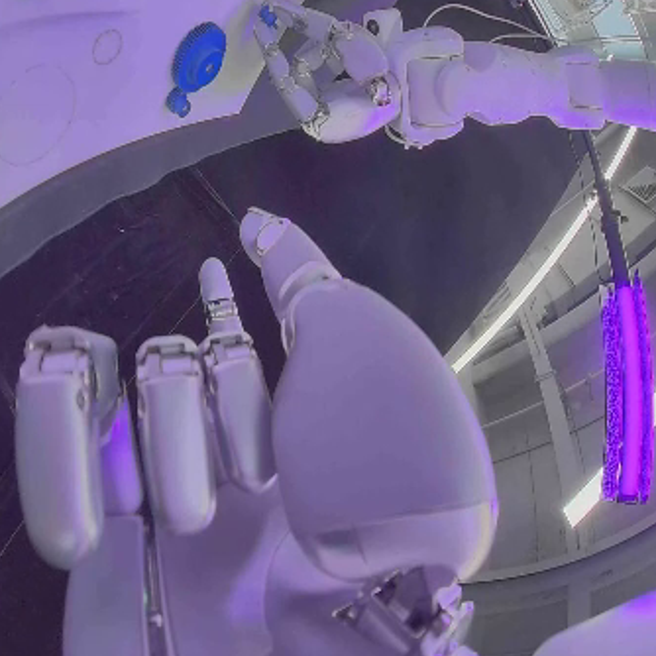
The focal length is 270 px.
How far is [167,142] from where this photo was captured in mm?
249

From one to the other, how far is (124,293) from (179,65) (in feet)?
2.086

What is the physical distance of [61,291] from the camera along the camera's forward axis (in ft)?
1.558

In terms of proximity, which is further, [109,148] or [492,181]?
[492,181]

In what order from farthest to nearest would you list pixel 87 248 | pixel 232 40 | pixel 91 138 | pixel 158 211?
pixel 158 211 → pixel 87 248 → pixel 232 40 → pixel 91 138

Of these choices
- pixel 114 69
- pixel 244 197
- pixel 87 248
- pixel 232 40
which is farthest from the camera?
pixel 244 197

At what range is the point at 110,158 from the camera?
7.09 inches

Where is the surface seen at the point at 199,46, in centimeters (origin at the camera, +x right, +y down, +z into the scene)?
(-10.7, -20.2, 16.3)

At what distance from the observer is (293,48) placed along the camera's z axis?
320mm

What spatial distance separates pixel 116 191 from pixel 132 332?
48.9 centimetres

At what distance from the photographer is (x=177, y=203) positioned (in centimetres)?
81.4

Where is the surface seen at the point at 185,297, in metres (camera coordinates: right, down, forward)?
(-0.437, -0.074, 0.738)

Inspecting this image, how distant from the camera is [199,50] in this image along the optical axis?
166 mm

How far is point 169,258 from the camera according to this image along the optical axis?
2.421ft

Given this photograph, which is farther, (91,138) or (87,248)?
(87,248)

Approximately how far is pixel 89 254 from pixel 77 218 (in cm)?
56.5

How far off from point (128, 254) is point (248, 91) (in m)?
0.595

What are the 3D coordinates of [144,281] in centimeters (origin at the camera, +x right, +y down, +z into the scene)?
(-53.9, -10.8, 65.6)

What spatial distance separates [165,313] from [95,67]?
66.4 centimetres

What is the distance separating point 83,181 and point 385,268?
922 mm

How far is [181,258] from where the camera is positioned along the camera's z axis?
2.519 ft

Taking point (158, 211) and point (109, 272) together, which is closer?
point (109, 272)

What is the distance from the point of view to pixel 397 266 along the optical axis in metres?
0.970
